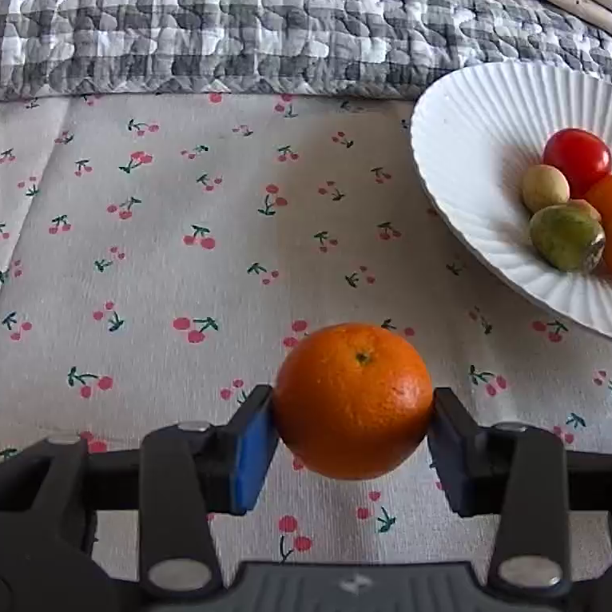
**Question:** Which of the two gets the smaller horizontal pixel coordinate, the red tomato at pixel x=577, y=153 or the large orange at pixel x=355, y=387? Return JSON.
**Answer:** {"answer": "the large orange"}

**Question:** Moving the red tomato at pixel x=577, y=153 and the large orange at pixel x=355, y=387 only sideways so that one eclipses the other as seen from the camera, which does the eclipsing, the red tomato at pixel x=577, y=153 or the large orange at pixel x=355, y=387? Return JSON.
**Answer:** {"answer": "the large orange"}

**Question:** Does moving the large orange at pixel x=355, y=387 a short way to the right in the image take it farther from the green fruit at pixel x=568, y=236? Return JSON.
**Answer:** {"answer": "no"}

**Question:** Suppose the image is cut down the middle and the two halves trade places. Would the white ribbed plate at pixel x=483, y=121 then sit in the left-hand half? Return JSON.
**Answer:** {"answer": "yes"}

